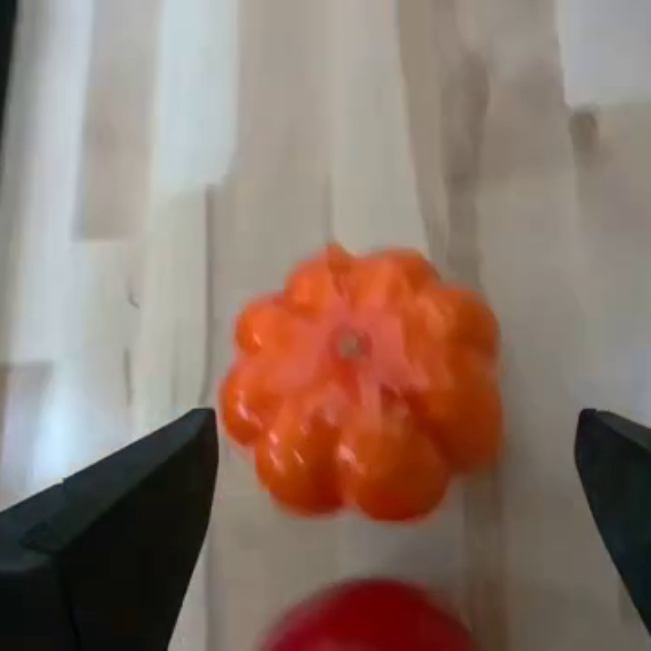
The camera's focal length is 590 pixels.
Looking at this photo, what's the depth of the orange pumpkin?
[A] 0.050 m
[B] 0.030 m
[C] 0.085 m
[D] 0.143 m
D

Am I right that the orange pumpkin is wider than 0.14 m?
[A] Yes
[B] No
B

